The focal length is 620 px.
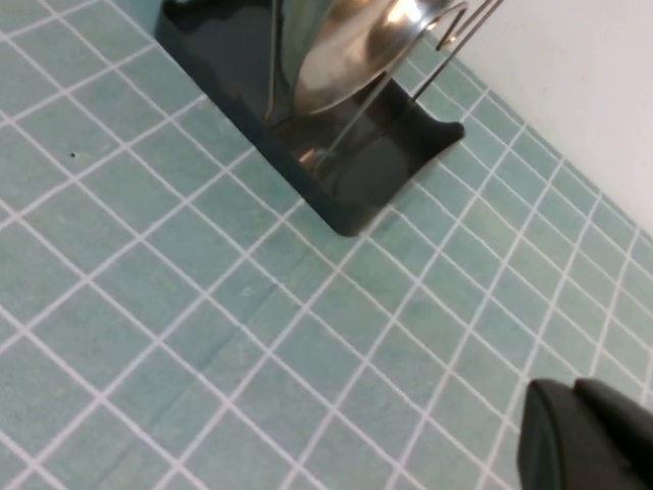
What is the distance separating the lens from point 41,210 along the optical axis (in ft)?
1.049

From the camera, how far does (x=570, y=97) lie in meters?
0.547

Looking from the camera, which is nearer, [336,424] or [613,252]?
[336,424]

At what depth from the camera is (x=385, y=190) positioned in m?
0.447

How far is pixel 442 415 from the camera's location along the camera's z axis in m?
0.370

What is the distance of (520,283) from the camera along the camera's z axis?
0.460m

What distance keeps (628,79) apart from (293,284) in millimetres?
347

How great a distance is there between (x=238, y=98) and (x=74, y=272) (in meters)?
0.152

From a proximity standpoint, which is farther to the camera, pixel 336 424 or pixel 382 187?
pixel 382 187

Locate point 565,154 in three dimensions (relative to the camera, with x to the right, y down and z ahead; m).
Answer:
(0.223, -0.096, 0.577)

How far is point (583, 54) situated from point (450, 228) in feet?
0.670

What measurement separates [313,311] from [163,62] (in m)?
0.191

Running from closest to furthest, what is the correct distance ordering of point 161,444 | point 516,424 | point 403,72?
point 161,444, point 516,424, point 403,72

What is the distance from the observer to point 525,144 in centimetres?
55.2

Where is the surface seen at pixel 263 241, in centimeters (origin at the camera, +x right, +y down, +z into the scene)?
(-3.7, -1.0, 37.2)

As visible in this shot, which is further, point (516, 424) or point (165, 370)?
point (516, 424)

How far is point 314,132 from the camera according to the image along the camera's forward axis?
1.445 ft

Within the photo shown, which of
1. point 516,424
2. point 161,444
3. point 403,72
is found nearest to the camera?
point 161,444

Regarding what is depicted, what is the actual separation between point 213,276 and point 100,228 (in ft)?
0.211

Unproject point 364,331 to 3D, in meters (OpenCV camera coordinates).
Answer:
(0.024, 0.044, 0.374)

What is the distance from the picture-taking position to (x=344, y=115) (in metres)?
0.464

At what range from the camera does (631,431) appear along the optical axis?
0.309ft

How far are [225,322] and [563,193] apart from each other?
34.5 cm
